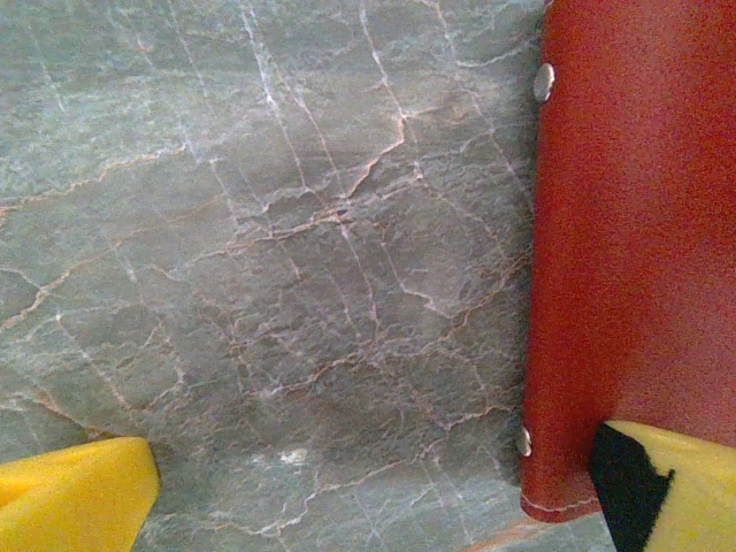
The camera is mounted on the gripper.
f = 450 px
I'd like the distance from the camera to the point at (598, 169).
(A) 8.2 cm
(B) 5.0 cm
(C) 13.3 cm
(D) 21.7 cm

A

Depth to the point at (511, 213), please.
(A) 13.6 cm
(B) 9.4 cm

B

Is it more than 4 cm from the camera to the card holder seen at (634, 229)?
(A) Yes
(B) No

A

Compute the depth of the point at (142, 527) in camera coordinates.
(A) 9.6 cm
(B) 21.0 cm

A

Estimate depth: the point at (124, 330).
(A) 18.7 cm
(B) 8.9 cm

B

Estimate how far from the lens the point at (535, 206) is.
(A) 5.4 cm
(B) 8.9 cm
(C) 3.3 cm

B

